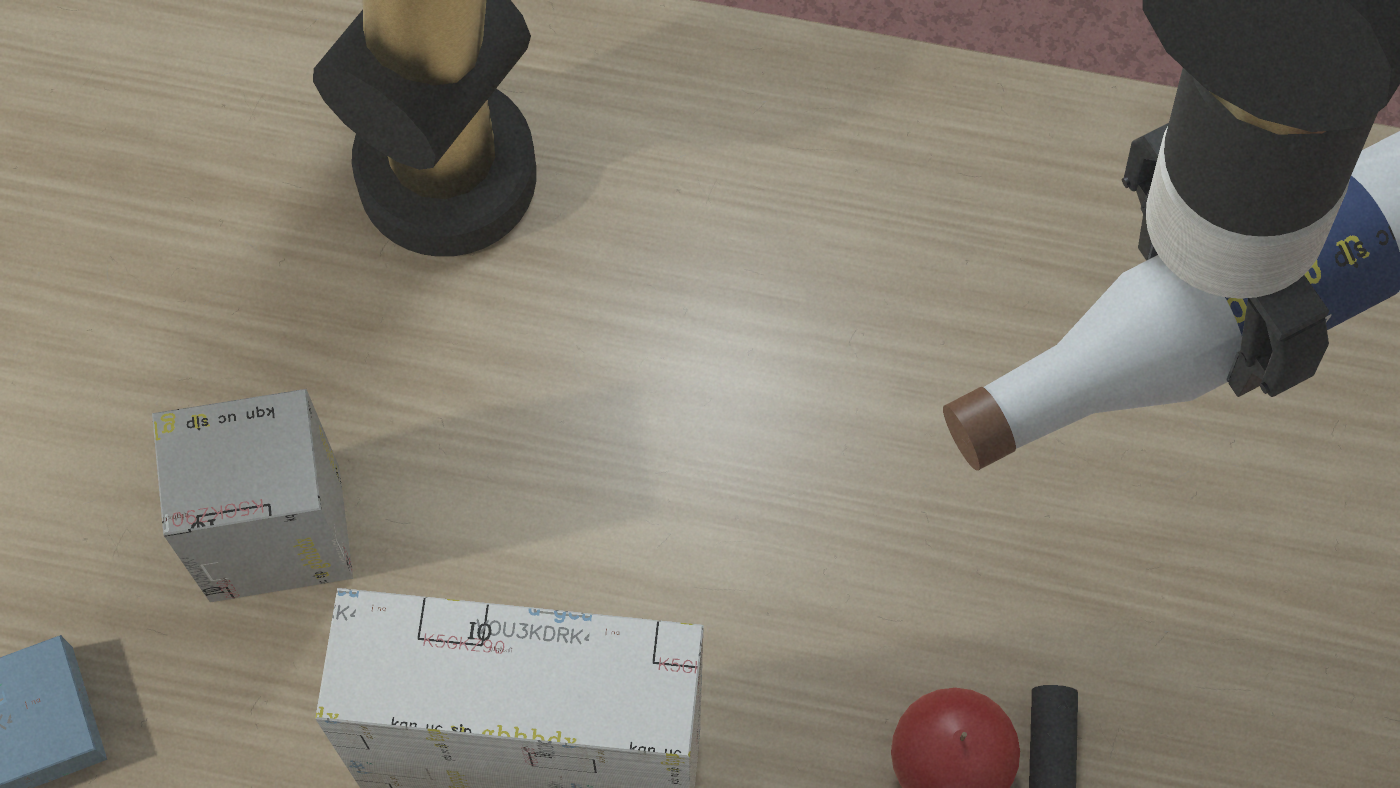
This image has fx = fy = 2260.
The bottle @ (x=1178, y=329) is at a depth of 904 mm.
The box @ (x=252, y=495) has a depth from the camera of 1140 mm.
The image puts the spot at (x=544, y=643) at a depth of 1009 mm.
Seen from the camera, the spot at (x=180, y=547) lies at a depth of 1154 mm.
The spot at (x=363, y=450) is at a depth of 1279 mm.
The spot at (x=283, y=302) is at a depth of 1312 mm.
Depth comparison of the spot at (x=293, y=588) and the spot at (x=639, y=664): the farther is the spot at (x=293, y=588).
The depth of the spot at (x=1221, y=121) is 737 mm.
